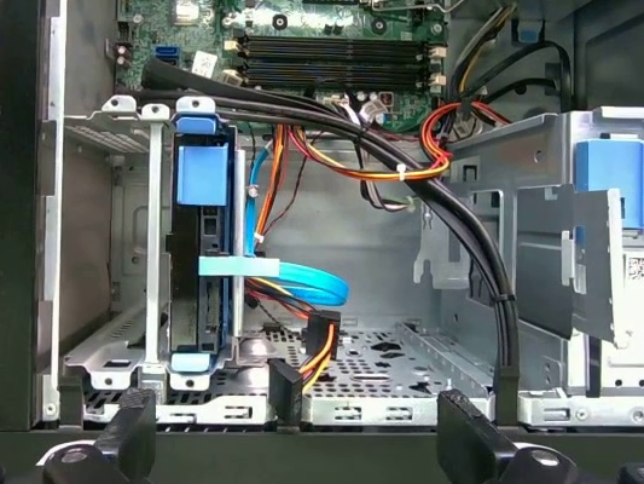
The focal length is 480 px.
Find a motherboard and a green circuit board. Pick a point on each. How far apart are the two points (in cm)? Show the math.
Motherboard: at (271, 0), depth ≈ 35.6 cm
Green circuit board: at (166, 6), depth ≈ 35.3 cm
Difference across the image ≈ 7.8 cm
Depth difference = 35.6 - 35.3 = 0.3 cm
Straight-line distance = √(difference across the image² + depth difference²) = √(7.8² + 0.3²) = 7.8 cm
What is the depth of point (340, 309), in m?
0.368
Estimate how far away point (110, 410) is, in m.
0.200
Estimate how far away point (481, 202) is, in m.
0.298
